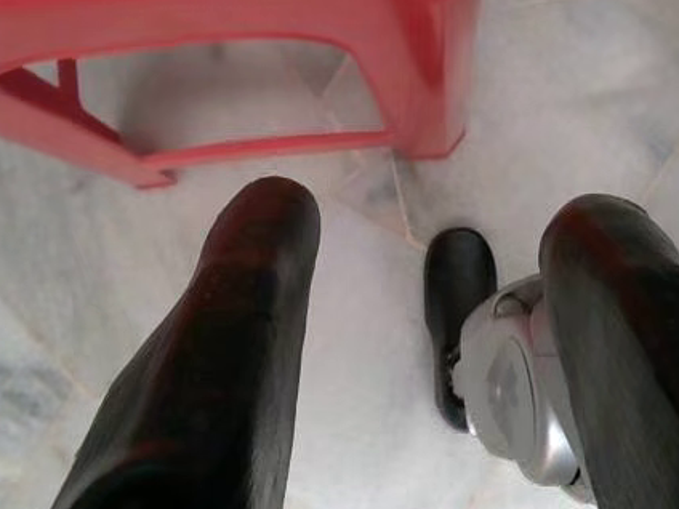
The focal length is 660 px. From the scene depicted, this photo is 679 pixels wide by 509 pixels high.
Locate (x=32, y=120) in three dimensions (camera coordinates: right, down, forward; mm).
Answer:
(-177, -78, 385)

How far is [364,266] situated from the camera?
66.0 cm

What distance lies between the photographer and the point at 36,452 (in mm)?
704

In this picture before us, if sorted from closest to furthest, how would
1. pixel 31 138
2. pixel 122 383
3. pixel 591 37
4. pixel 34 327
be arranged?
pixel 122 383 < pixel 31 138 < pixel 591 37 < pixel 34 327

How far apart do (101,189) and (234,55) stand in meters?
0.190

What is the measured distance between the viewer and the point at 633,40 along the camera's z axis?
62.2 cm

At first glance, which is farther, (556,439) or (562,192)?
(562,192)

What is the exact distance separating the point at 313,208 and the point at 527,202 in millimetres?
571

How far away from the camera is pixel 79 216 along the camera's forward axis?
2.216 ft

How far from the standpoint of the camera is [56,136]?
430mm

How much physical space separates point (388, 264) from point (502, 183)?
140 mm

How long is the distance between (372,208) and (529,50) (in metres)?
0.224

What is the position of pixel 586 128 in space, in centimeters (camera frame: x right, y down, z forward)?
(24.8, -12.6, 63.3)

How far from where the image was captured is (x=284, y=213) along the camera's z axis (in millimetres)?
94

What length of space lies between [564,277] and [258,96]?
1.927 feet

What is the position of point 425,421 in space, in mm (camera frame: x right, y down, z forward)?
(87, 168, 667)

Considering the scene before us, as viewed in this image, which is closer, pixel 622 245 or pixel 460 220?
pixel 622 245

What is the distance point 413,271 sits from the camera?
25.86 inches

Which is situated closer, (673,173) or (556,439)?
(556,439)

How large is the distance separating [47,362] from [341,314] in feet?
0.996

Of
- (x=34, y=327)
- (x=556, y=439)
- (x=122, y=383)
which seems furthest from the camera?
(x=34, y=327)

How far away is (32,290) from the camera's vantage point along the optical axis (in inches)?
27.06

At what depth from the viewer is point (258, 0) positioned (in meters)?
0.219
